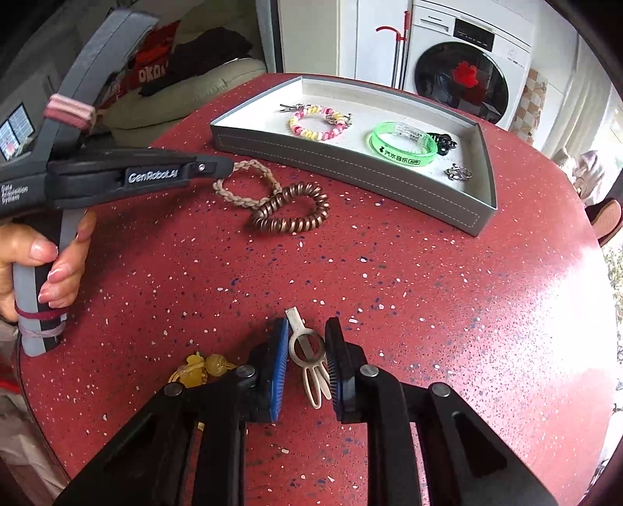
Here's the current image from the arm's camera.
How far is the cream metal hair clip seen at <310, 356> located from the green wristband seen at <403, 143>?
247 millimetres
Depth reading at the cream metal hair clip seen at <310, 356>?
119 millimetres
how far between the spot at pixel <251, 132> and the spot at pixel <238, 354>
194 millimetres
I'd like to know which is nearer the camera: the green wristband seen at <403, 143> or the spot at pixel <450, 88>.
the green wristband seen at <403, 143>
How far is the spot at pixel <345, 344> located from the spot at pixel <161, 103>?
1238 millimetres
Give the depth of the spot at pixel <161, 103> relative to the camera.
768 millimetres
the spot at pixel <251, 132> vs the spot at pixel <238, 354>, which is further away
the spot at pixel <251, 132>
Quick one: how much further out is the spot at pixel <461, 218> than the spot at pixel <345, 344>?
70 millimetres
